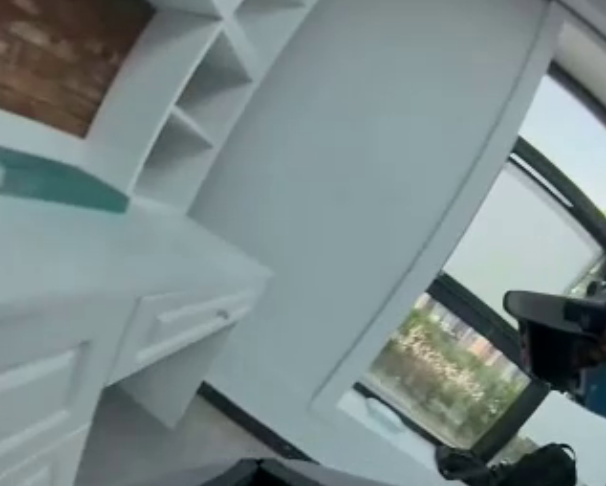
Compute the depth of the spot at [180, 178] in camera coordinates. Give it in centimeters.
~91.4 cm.
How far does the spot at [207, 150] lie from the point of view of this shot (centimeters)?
~91.3 cm.
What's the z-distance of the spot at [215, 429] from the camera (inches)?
~39.9 in.
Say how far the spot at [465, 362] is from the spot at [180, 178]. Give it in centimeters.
~160.0 cm.
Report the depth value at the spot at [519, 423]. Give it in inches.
~47.4 in.
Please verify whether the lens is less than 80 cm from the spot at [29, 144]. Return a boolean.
True
